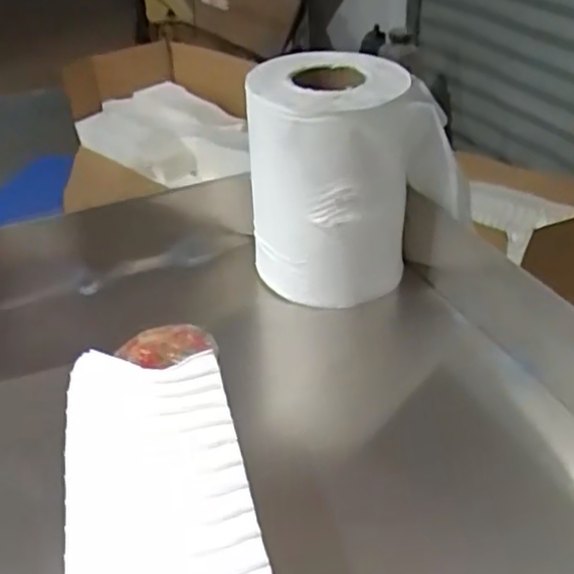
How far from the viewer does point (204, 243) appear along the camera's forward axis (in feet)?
2.92

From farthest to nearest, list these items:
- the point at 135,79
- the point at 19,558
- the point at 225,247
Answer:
1. the point at 135,79
2. the point at 225,247
3. the point at 19,558

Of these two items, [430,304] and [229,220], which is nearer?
[430,304]

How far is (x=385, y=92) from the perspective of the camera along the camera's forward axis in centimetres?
68.5

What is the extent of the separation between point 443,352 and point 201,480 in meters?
0.42

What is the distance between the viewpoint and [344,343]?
0.82 metres

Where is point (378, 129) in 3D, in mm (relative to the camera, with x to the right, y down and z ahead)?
(88, -152, 685)

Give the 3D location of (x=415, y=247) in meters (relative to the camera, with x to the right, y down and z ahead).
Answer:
(0.149, -0.046, 0.829)

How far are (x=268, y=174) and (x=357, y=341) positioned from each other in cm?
21.8

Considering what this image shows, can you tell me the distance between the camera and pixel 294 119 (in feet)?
2.17

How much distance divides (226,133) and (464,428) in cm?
147.0

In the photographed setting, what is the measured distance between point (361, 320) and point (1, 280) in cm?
38.9

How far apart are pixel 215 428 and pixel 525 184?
5.037 feet

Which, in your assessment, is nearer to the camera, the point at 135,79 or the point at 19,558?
the point at 19,558

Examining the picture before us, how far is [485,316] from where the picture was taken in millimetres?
771

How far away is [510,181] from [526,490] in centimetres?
122.7

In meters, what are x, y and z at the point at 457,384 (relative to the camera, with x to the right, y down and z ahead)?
(0.190, 0.108, 0.795)

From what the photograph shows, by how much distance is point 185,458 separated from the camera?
1.537 ft

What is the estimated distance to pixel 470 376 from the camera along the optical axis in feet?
2.57

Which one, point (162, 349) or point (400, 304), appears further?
point (400, 304)

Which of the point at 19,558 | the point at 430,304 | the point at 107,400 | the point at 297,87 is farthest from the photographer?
the point at 430,304

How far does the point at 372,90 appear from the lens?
2.279ft

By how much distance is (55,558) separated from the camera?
593 mm
